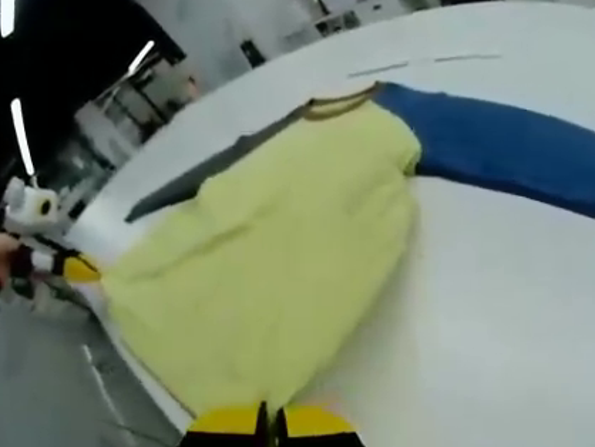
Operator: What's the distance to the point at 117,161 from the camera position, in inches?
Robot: around 193.9in
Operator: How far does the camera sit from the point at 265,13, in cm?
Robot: around 246.2cm
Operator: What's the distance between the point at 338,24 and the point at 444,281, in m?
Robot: around 3.048m
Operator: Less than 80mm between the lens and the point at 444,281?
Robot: no
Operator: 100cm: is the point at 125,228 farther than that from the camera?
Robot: no
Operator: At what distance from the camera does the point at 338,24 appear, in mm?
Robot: around 2460mm
